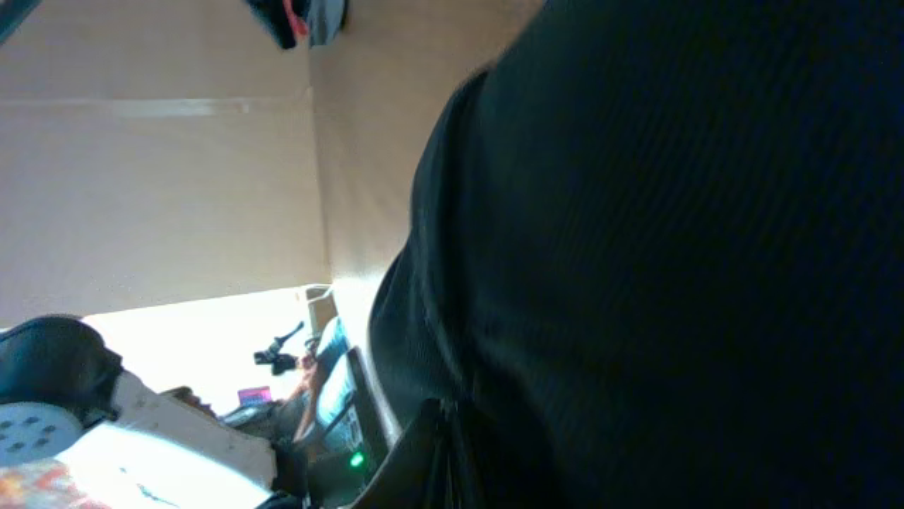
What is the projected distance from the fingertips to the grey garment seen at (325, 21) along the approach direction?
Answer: 16.2 in
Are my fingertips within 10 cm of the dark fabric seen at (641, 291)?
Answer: yes
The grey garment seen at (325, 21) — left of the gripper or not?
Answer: yes
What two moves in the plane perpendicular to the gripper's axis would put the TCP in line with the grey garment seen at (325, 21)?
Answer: left: 4.7 in, then up: 3.6 in
